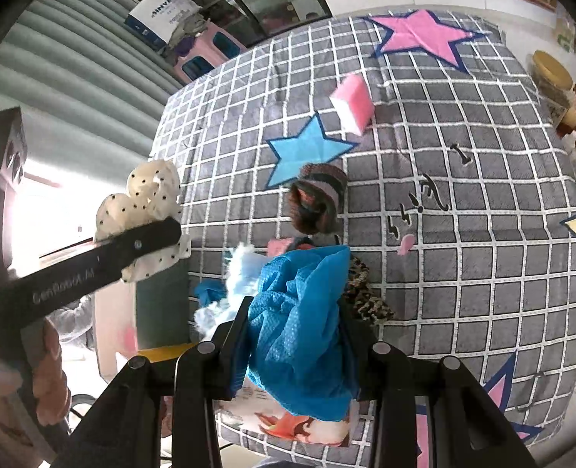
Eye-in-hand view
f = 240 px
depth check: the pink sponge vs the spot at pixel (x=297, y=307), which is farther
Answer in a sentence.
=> Seen from the camera, of the pink sponge and the spot at pixel (x=297, y=307) the further one is the pink sponge.
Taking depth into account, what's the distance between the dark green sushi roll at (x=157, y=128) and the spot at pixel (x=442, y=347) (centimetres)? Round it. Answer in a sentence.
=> I don't see any dark green sushi roll in this image.
